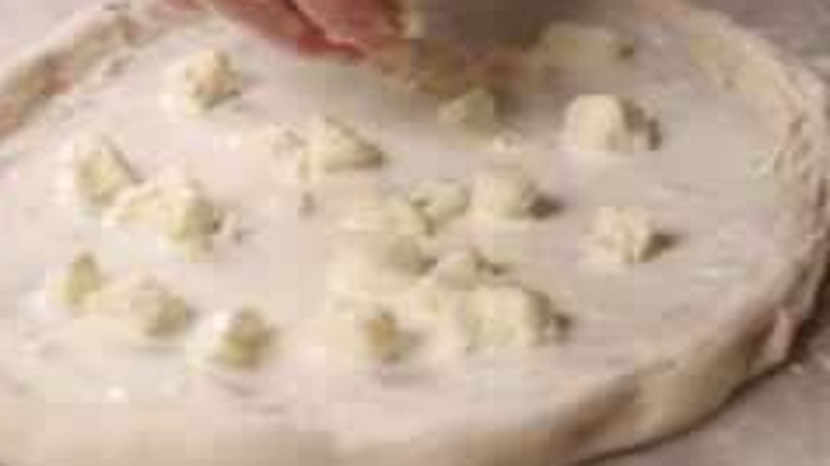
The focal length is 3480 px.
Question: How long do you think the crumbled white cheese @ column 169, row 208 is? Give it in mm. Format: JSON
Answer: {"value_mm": 32}

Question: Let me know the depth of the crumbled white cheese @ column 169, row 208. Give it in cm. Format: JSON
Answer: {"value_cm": 104.9}

